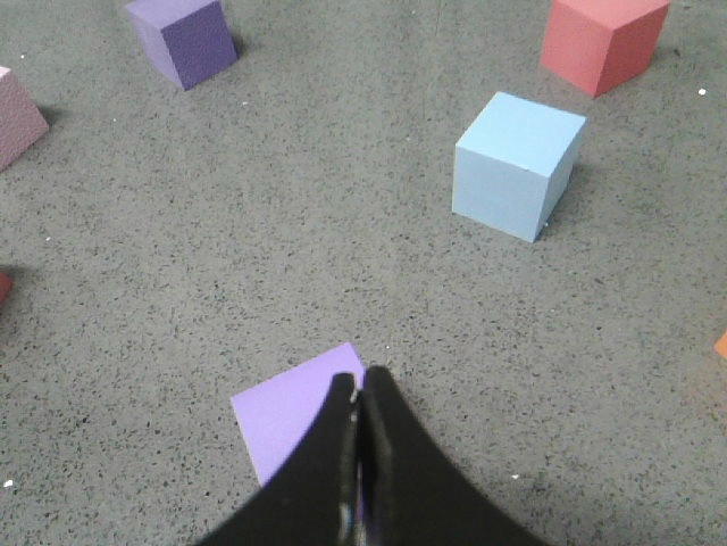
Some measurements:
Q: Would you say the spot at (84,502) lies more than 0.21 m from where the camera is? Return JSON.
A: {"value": true}
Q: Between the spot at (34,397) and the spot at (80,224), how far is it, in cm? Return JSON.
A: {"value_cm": 13.4}
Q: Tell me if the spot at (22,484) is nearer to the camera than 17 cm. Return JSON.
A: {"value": false}
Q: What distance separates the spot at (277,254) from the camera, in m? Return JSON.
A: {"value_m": 0.381}
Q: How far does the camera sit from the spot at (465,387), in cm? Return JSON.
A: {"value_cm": 31.3}
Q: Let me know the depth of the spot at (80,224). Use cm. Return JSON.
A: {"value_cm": 41.3}
